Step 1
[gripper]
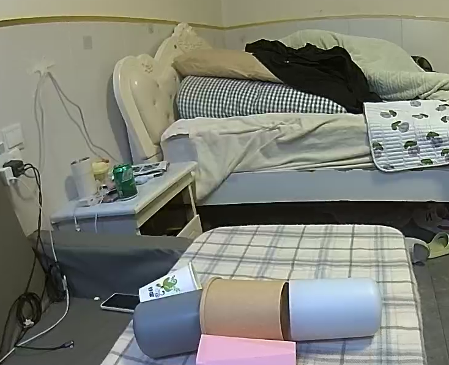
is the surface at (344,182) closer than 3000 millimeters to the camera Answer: Yes.
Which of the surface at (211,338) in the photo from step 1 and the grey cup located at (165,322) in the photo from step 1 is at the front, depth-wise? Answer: The surface at (211,338) in the photo from step 1.
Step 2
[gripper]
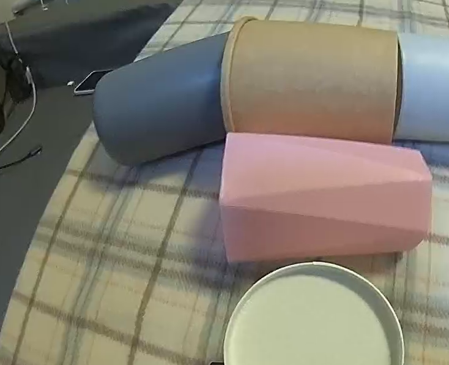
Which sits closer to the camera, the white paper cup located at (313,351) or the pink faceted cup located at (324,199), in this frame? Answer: The white paper cup.
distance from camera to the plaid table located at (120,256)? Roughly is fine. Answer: Roughly 230 millimeters.
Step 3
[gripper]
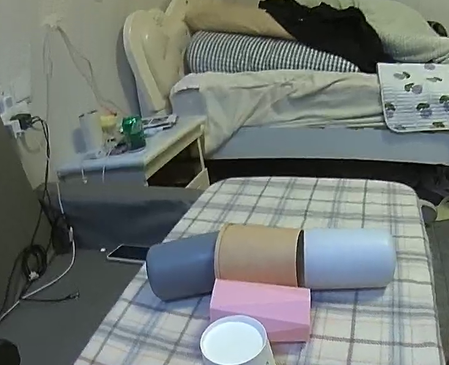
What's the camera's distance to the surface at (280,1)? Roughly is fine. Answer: Roughly 1757 millimeters.
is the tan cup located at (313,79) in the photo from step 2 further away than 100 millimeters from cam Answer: Yes.
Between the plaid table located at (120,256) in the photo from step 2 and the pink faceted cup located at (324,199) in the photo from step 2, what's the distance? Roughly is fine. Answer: Roughly 136 millimeters.
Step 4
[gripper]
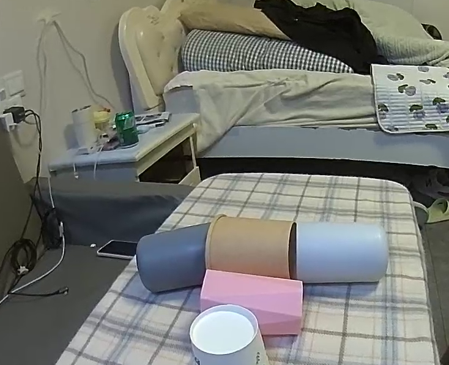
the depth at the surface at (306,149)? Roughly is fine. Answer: Roughly 1499 millimeters.
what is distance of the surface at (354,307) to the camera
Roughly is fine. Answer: Roughly 371 millimeters.
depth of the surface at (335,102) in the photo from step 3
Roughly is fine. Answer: Roughly 1430 millimeters.
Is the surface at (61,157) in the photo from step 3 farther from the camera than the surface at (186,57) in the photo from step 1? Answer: No.
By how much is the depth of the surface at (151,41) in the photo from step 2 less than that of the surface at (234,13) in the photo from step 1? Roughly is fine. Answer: 2478 millimeters.
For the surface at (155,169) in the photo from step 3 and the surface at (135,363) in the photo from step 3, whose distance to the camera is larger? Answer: The surface at (155,169) in the photo from step 3.
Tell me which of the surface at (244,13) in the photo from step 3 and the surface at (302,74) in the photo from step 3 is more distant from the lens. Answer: The surface at (244,13) in the photo from step 3.
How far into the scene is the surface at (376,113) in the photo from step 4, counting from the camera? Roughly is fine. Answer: Roughly 1379 millimeters.
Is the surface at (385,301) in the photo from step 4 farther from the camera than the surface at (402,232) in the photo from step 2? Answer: Yes.
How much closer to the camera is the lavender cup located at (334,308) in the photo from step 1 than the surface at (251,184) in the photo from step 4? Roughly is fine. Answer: 337 millimeters.
